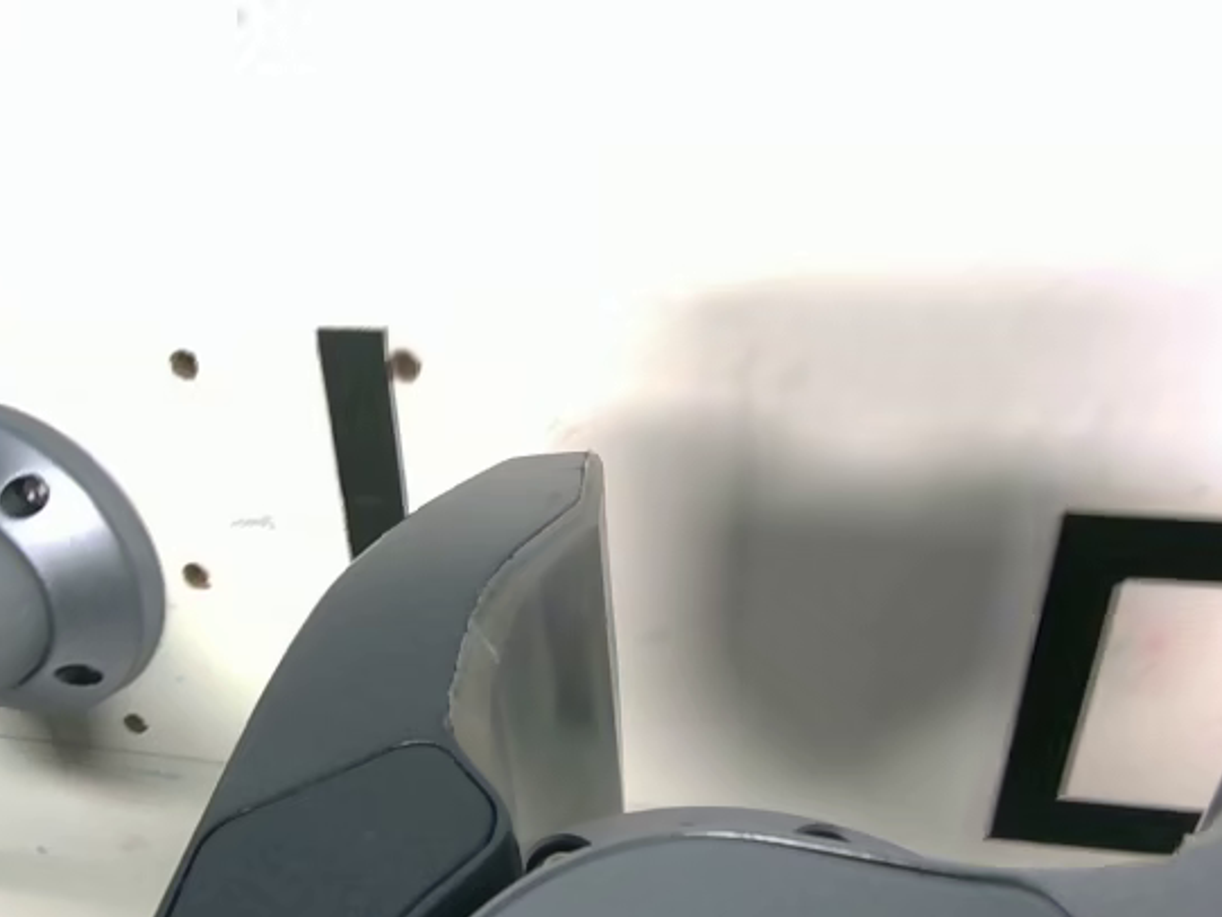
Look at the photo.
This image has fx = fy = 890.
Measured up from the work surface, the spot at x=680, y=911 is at 174 millimetres.
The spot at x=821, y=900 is 173 millimetres above the work surface.
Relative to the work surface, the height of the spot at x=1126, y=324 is 0 millimetres.
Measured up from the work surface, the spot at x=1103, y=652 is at 0 millimetres.
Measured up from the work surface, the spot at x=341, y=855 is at 170 millimetres.
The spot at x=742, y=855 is 170 millimetres above the work surface.
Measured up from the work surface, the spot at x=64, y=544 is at 16 millimetres.
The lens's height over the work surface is 217 millimetres.
